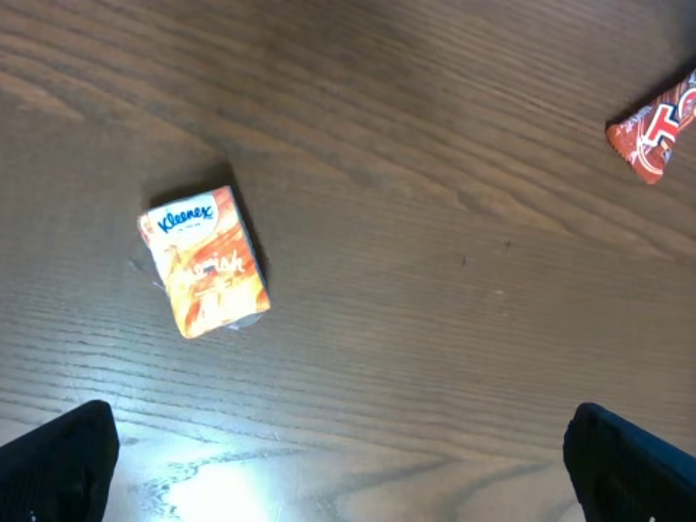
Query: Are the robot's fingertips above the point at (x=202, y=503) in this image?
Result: Yes.
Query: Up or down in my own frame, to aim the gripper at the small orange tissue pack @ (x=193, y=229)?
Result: Down.
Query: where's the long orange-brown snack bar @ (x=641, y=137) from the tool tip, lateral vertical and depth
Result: Right: 22.6 cm, up: 0.3 cm, forward: 28.5 cm.
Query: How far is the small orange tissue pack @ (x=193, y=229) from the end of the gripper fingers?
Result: About 18.6 cm.
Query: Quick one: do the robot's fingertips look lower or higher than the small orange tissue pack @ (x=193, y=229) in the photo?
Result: Lower.
